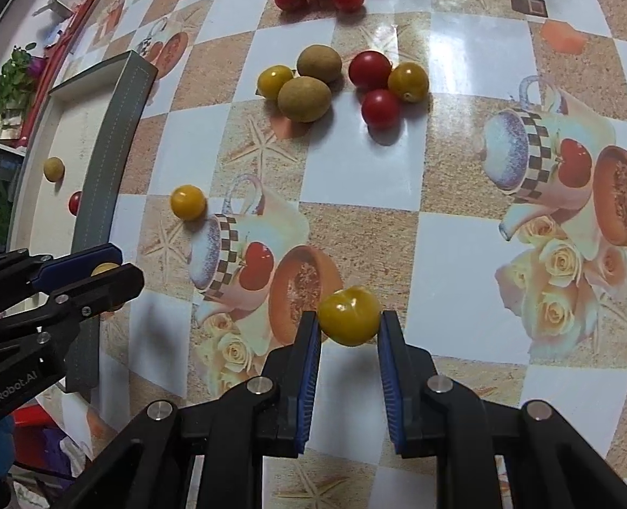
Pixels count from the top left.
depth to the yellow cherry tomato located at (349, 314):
4.3 in.
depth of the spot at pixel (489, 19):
5.6 in.
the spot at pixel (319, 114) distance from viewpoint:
6.4 in.
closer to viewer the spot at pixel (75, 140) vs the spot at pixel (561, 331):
The spot at pixel (561, 331).
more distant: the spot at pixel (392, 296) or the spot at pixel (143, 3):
The spot at pixel (143, 3).
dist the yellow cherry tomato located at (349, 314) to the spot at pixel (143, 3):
17.3 in.
